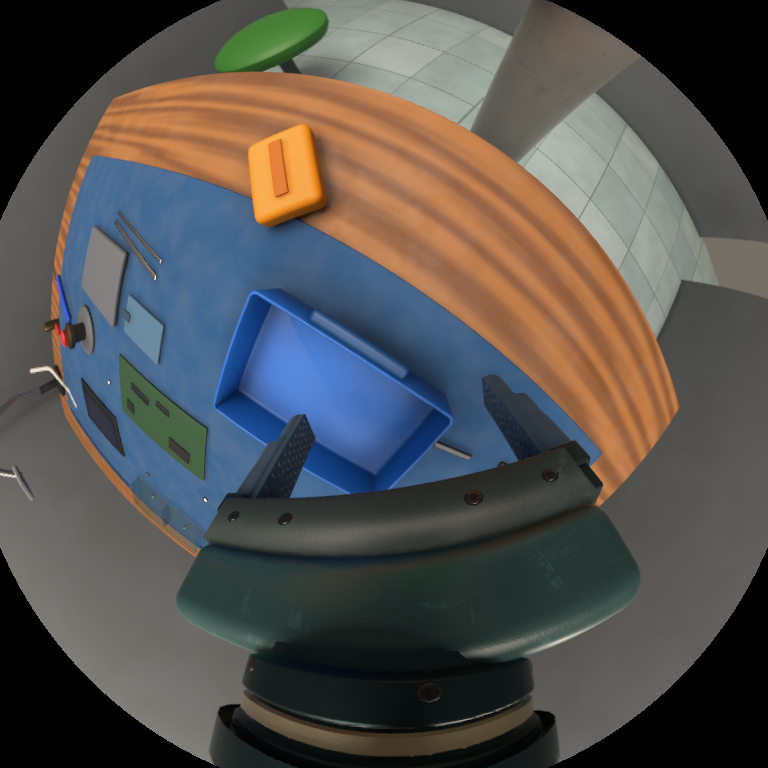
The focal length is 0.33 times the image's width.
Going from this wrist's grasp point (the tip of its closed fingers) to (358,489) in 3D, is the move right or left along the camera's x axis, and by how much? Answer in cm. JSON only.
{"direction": "left", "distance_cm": 3.0}

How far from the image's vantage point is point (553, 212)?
0.499 ft

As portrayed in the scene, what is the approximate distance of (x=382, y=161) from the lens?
5.99 inches

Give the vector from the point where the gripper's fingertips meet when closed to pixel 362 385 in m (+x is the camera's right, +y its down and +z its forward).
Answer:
(-0.025, -0.015, 0.070)

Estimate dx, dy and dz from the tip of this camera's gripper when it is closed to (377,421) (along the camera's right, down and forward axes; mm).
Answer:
(-12, 19, 82)

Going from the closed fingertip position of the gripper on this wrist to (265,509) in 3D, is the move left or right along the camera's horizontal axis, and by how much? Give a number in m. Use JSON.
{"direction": "left", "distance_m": 0.042}

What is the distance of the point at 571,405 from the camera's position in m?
0.22

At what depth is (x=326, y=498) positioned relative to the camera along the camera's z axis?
0.07 m

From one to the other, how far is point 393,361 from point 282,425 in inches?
5.48

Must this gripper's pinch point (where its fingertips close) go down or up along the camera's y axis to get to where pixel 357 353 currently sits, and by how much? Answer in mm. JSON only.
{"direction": "up", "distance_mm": 37}

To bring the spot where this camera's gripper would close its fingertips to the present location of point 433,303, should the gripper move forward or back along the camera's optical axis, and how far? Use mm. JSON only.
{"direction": "forward", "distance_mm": 42}

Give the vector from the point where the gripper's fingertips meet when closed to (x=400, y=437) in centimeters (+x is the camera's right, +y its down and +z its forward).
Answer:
(1.0, 3.6, 8.7)

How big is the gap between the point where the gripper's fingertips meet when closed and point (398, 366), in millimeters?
34

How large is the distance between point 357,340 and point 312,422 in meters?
0.11

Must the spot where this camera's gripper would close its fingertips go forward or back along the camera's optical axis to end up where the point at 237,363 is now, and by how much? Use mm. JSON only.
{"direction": "forward", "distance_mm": 49}

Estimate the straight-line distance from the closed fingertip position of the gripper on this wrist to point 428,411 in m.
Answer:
0.08

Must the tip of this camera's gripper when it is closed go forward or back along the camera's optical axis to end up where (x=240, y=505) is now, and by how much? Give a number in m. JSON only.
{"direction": "back", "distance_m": 0.085}

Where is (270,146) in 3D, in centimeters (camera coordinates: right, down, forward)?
(-9.2, -19.3, 12.4)

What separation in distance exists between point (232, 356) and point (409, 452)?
0.572 feet

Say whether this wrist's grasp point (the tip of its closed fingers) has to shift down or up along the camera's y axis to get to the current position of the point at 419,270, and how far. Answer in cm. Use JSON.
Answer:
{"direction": "up", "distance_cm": 10.7}
